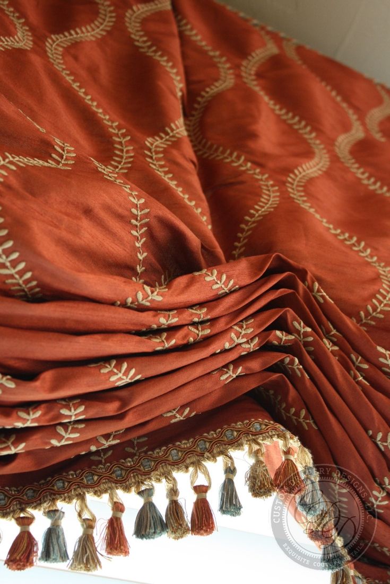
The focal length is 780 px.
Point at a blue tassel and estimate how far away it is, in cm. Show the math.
Location: (54, 539)
Opposite edges: (53, 563), (55, 509)
Size in pixels = √((55 − 53)² + (563 − 509)²) = 54 px
True size ≈ 5.0 cm
Distance from the camera = focal length × true size ÷ size in pixels = 780 × 5.0 ÷ 54 = 72.2 cm
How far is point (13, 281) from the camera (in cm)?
71.1
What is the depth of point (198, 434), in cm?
79.4
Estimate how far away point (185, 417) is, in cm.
78.9
